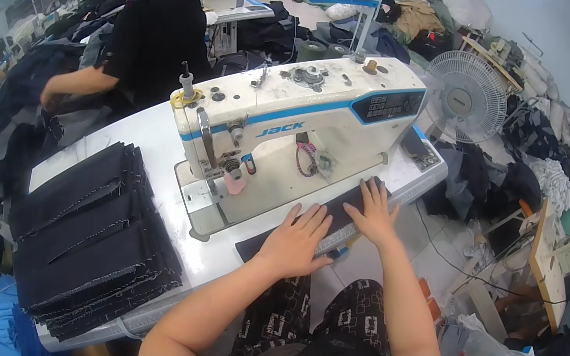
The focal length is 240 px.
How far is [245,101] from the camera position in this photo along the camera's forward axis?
0.288 meters

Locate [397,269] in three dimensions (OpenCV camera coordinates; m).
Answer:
(0.198, 0.160, 0.360)

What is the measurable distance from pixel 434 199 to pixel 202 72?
145.9 cm

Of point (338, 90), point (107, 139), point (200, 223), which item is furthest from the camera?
point (107, 139)

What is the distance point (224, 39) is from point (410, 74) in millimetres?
1308

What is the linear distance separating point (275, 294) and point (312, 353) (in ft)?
0.554

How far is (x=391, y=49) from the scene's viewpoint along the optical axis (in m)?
1.058

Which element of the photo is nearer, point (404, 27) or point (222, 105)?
point (222, 105)

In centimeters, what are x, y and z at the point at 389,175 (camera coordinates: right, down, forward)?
(25.5, -0.9, 53.8)

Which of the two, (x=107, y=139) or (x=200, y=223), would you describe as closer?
(x=200, y=223)

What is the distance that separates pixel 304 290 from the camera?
20.46 inches

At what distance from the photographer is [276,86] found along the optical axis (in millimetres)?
310

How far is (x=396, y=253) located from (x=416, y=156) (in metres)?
0.332

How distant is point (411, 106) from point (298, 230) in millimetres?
337

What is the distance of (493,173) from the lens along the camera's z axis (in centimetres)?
106.6

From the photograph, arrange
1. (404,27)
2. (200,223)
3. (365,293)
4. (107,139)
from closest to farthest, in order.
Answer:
1. (200,223)
2. (107,139)
3. (365,293)
4. (404,27)

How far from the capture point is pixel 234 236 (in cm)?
41.4

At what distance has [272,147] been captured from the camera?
0.529 meters

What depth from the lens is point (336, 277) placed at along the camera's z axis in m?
1.022

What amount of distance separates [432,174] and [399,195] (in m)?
0.155

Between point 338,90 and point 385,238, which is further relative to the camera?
point 385,238

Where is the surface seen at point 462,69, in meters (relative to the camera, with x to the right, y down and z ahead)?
(0.713, -0.457, 0.690)

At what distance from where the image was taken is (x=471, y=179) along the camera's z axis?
987mm
